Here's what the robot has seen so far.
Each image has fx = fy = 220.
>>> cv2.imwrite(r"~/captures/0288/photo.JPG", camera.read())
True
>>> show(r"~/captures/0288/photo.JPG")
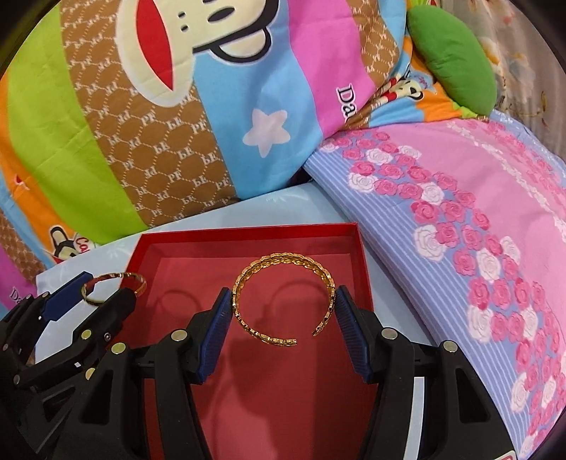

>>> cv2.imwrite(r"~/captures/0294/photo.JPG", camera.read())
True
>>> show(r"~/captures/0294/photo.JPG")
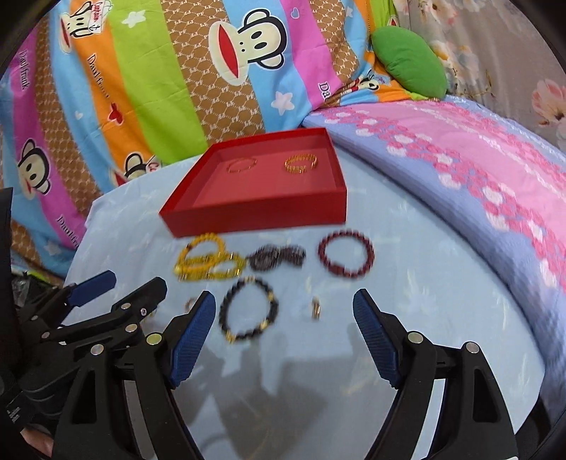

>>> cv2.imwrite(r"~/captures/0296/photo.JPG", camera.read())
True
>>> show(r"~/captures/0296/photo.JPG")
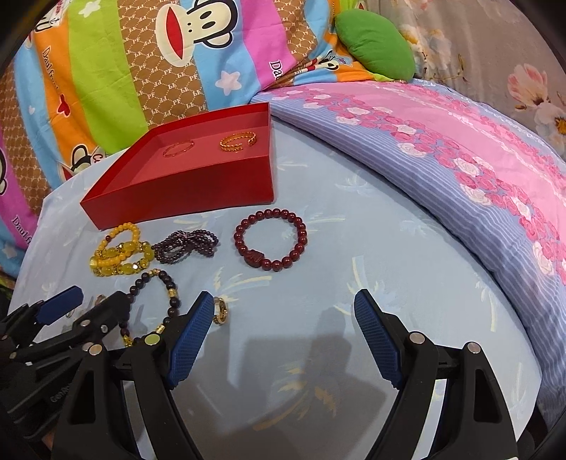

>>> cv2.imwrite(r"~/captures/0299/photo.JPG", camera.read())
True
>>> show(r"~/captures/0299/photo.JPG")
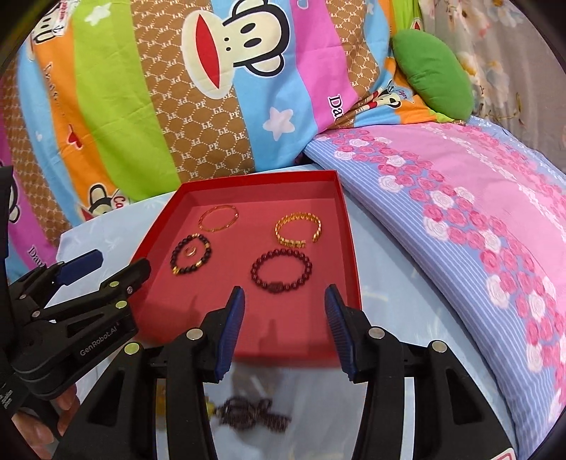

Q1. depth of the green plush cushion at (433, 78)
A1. About 39.3 cm from the camera.

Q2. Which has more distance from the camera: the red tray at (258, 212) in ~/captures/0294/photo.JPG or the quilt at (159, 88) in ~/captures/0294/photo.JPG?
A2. It would be the quilt.

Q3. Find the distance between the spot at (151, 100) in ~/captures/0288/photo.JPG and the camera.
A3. 16.7 cm.

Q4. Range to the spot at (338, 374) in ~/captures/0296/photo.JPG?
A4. Looks like 10.3 cm.

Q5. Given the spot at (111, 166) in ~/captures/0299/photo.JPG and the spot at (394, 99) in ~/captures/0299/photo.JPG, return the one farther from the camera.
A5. The spot at (394, 99) in ~/captures/0299/photo.JPG is further away.

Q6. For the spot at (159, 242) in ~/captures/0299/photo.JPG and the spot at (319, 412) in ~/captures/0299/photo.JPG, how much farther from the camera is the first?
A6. Depth difference is 12.7 cm.

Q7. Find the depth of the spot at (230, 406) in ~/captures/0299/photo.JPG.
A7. It's roughly 13.8 cm from the lens.

